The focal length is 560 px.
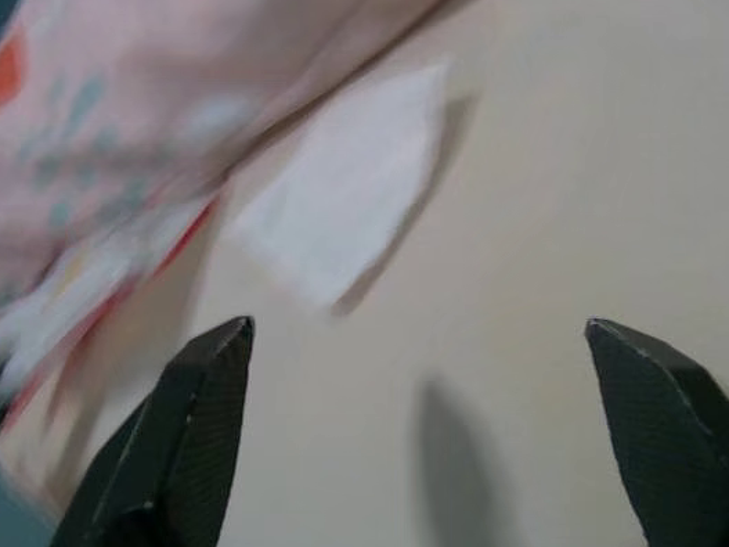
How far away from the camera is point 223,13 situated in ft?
0.855

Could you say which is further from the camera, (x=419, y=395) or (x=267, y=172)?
(x=267, y=172)

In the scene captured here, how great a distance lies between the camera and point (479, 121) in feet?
0.685

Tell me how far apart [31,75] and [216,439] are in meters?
0.331

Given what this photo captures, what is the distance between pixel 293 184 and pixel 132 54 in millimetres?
112

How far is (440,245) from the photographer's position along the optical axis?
187 mm

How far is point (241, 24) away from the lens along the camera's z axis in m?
0.262

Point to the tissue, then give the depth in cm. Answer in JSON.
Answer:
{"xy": [339, 202], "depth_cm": 23.4}

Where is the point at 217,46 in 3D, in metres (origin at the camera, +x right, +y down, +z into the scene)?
(-0.071, -0.110, 0.270)

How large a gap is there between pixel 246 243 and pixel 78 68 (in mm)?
144

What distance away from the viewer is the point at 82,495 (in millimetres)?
67

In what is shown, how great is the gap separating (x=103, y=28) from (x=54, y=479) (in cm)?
23.1

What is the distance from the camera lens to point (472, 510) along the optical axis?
13.6cm

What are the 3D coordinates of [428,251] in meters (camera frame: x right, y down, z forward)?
(0.022, -0.008, 0.190)

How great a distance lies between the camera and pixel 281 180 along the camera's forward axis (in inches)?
10.90

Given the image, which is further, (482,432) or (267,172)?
(267,172)

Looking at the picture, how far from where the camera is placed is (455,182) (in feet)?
0.653

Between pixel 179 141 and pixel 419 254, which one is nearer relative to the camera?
pixel 419 254
